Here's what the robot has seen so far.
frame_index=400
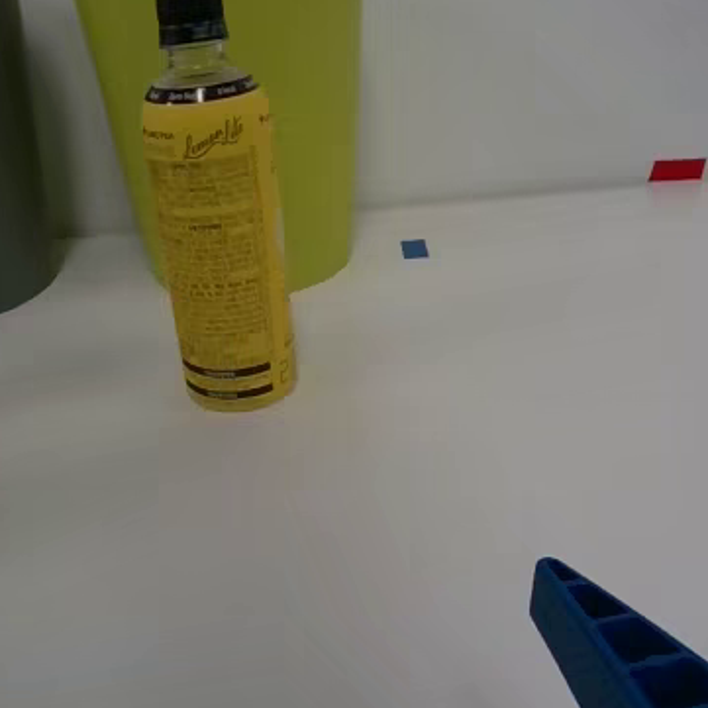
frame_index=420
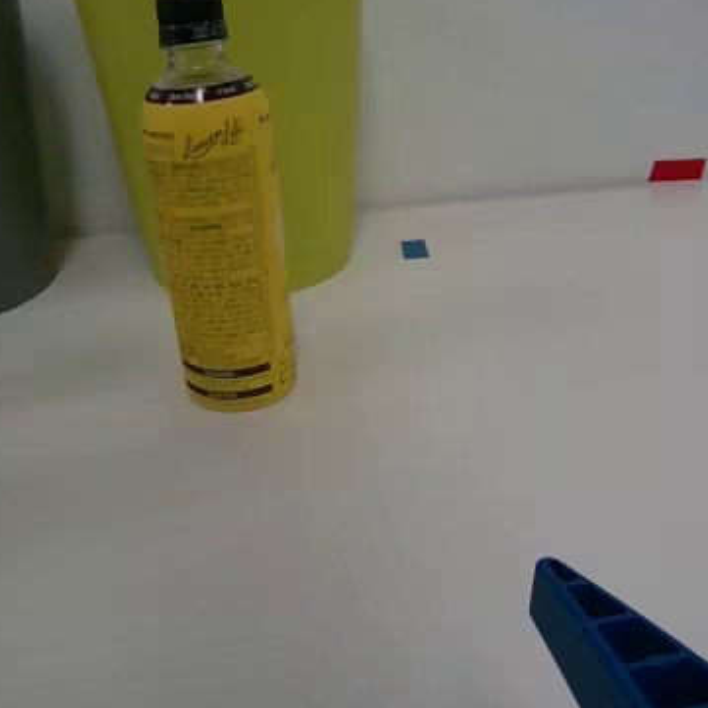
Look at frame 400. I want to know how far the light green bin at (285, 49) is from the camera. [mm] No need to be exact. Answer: 458
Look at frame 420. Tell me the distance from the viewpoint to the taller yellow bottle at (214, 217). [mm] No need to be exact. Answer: 360
